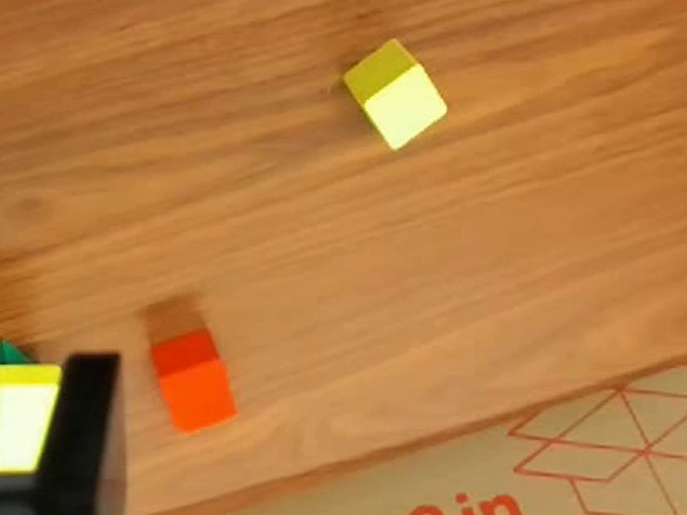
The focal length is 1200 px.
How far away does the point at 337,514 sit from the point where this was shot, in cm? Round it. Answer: About 70 cm.
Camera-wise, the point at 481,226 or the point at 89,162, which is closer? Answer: The point at 89,162.
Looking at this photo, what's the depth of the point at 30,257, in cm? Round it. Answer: About 55 cm.
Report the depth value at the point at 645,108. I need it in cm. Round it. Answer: About 62 cm.
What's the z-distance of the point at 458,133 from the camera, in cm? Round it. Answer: About 59 cm.
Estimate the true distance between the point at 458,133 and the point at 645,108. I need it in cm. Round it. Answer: About 10 cm.
